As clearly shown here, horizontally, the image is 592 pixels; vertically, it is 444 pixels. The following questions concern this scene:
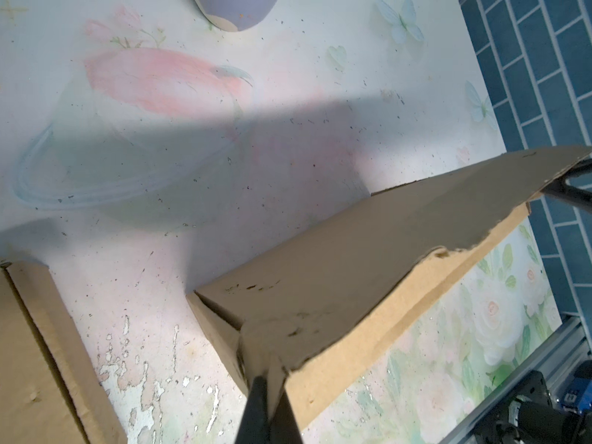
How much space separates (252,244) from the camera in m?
0.29

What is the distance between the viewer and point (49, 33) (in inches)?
9.15

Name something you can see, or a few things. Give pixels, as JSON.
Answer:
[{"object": "lid", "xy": [380, 246]}]

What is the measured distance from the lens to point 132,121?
0.25 m

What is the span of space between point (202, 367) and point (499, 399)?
0.50 m

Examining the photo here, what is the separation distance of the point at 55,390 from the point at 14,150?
0.651 ft

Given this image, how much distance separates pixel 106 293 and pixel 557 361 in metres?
0.80

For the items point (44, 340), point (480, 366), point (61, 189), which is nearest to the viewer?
point (44, 340)

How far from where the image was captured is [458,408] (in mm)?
397

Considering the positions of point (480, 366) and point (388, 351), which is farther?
point (480, 366)

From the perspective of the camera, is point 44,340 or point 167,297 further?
point 167,297

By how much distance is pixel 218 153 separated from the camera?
0.29m

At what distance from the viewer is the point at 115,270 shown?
0.711 feet

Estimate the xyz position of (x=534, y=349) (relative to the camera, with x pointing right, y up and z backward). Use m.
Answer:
(0.454, -0.229, -0.523)

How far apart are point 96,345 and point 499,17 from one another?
93.3 centimetres

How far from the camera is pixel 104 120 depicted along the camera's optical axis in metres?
0.24

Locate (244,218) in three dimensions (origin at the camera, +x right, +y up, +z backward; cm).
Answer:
(-6.3, 0.3, -29.0)

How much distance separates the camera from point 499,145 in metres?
0.60
